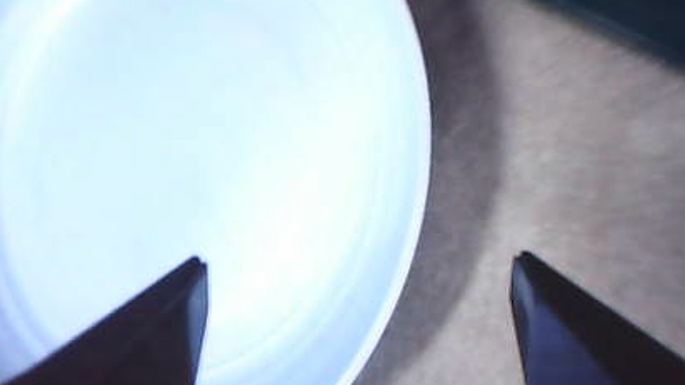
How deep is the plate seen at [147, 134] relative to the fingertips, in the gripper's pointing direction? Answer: about 135 mm
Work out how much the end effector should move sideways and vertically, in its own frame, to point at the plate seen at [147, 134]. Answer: left by 74 mm, down by 34 mm
